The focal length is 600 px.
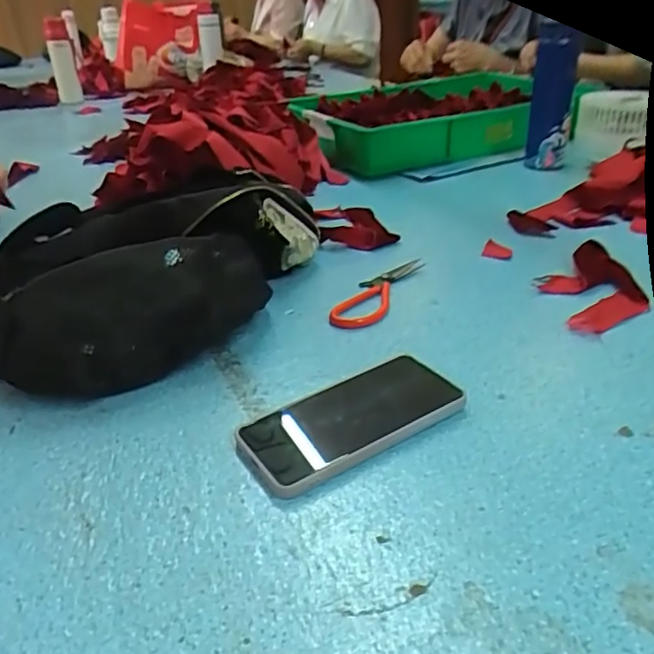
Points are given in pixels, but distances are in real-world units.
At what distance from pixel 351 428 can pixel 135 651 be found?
0.632 ft

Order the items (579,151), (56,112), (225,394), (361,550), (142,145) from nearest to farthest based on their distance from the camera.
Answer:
(361,550) → (225,394) → (142,145) → (579,151) → (56,112)

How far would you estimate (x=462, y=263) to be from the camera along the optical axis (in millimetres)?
681

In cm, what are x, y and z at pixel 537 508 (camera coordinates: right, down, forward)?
(13.0, 11.2, 37.1)

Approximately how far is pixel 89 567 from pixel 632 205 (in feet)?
2.346

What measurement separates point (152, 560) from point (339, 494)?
12.0cm

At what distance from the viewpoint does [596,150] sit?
94.5 cm

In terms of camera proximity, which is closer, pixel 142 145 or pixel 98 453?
pixel 98 453

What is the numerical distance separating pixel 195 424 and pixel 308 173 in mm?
544

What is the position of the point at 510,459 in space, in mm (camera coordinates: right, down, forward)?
(125, 90, 408)

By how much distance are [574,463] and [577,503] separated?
3.6cm

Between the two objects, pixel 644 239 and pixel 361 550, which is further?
pixel 644 239

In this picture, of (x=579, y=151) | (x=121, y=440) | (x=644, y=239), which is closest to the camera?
(x=121, y=440)

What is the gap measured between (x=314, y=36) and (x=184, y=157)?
5.489 ft

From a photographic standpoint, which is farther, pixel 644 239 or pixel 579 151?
pixel 579 151

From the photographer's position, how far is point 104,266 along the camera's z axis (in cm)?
51.2

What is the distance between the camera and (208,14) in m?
1.543

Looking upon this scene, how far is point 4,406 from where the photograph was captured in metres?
0.495

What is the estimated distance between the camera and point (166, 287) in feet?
1.719

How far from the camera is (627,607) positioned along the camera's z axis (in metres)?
0.311

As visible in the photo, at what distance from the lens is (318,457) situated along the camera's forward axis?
417 mm

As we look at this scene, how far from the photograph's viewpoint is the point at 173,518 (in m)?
0.381

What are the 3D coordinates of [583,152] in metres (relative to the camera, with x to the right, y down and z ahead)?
(0.402, -0.273, 0.944)
